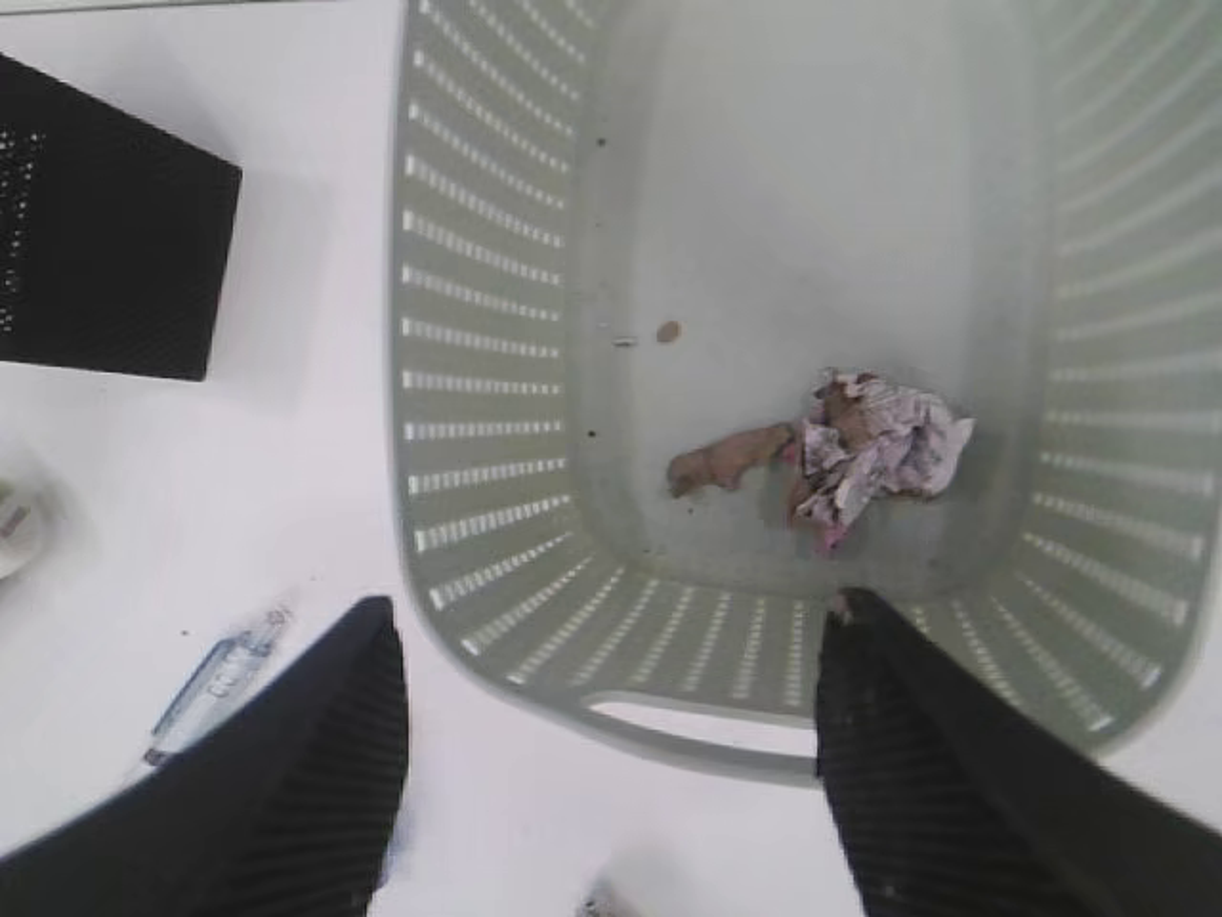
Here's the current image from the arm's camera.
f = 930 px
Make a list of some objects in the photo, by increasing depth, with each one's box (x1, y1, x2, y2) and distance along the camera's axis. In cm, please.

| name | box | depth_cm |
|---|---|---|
| crumpled wrapper | [789, 369, 974, 552] | 23.9 |
| black mesh box | [0, 55, 241, 380] | 25.8 |
| brown debris piece | [666, 424, 796, 499] | 25.9 |
| gray plastic basket | [390, 0, 1222, 783] | 27.2 |
| clear plastic tube | [128, 604, 292, 781] | 29.3 |

